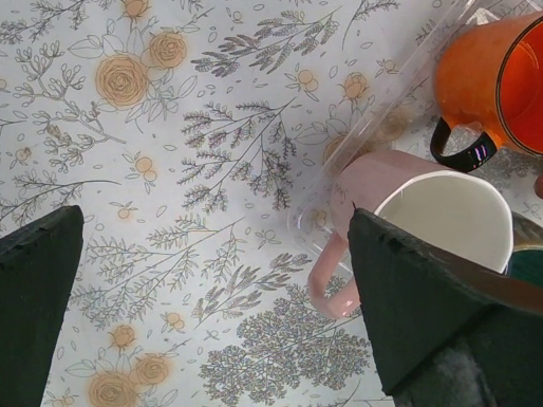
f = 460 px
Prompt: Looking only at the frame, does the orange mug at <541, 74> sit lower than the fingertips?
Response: No.

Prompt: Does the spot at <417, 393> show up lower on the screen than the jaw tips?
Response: Yes.

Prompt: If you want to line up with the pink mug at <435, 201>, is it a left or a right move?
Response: My answer: right.

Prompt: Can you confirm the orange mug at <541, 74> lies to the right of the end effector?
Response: Yes.

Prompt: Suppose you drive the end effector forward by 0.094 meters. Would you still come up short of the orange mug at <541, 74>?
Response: Yes.

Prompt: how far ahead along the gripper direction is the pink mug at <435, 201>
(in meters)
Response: Roughly 0.088 meters ahead of the tips.

